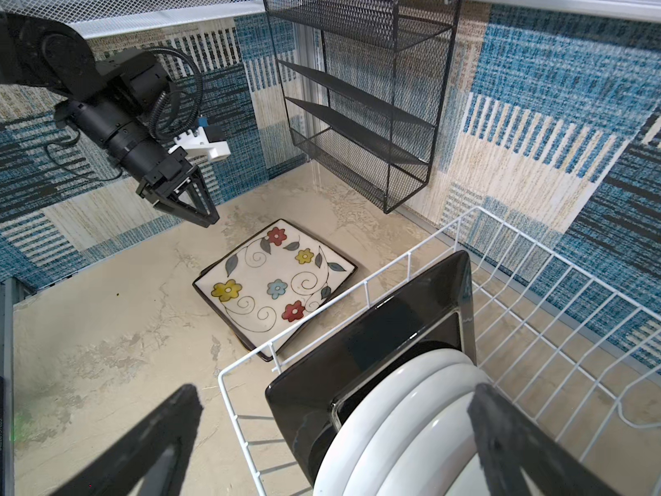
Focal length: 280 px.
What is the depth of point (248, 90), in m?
0.663
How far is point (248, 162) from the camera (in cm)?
75.7
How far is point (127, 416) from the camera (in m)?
0.382
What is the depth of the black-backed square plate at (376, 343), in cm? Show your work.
Physical size ≈ 19.8 cm
Opposite edges: (284, 438), (471, 292)
Apparent size = √((471 - 284)² + (438 - 292)²) = 237 px
Distance from the camera = focal length · physical size / apparent size = 280 · 19.8 / 237 = 23.4 cm
